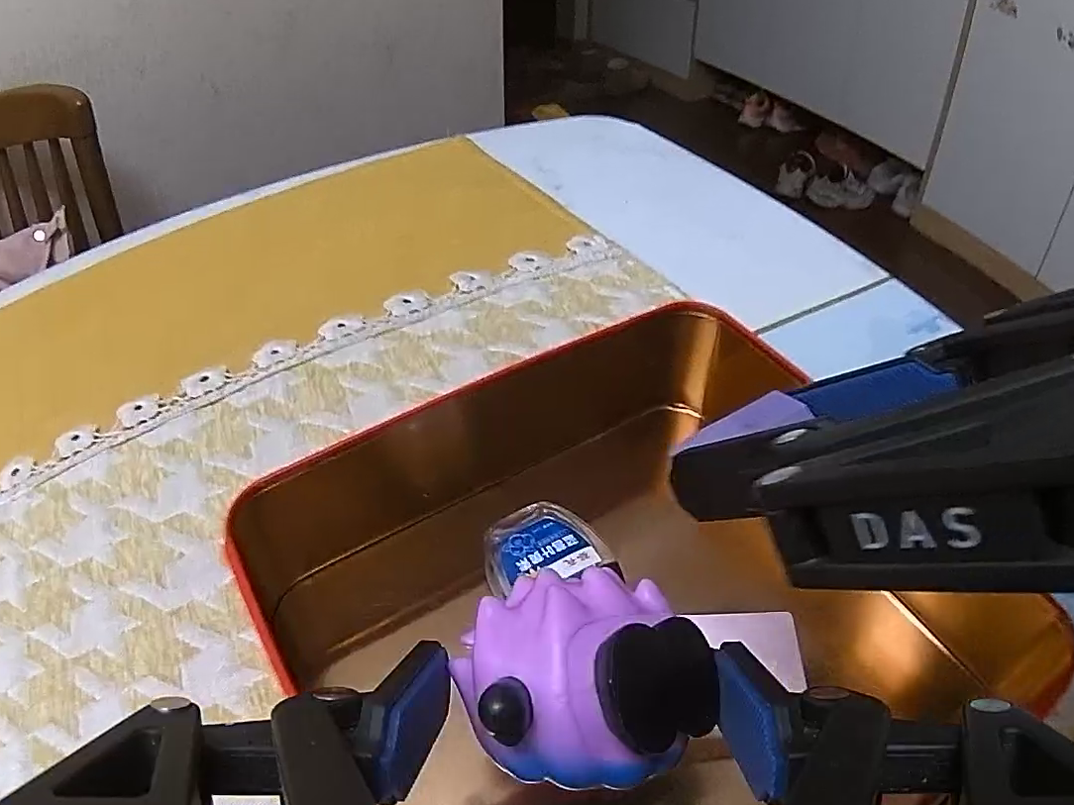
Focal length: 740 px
Determine the physical width of the purple toy. No need to be exact. Answer in a sentence. A grasp on the purple toy requires a jaw opening of about 2 inches.
